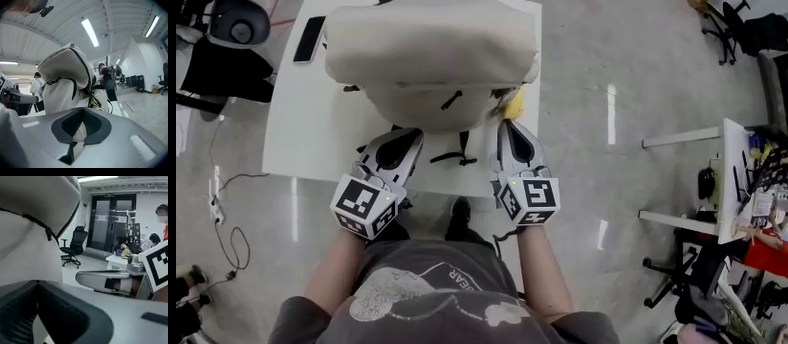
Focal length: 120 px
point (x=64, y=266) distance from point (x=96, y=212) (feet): 9.0
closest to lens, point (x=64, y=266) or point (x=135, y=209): point (x=64, y=266)
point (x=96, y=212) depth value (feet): 15.2
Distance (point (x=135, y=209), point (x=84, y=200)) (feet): 6.3
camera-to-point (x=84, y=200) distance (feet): 13.8
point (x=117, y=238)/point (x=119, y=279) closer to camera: point (x=119, y=279)
